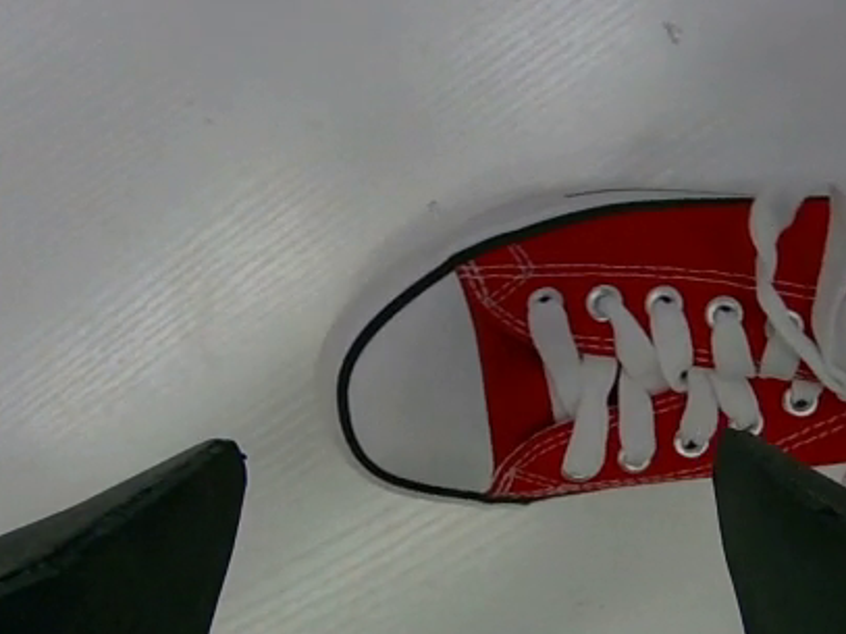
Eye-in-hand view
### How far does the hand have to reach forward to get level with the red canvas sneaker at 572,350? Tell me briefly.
Estimated 6.2 centimetres.

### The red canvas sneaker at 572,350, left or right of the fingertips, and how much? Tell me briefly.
Best guess: 2.4 centimetres right.

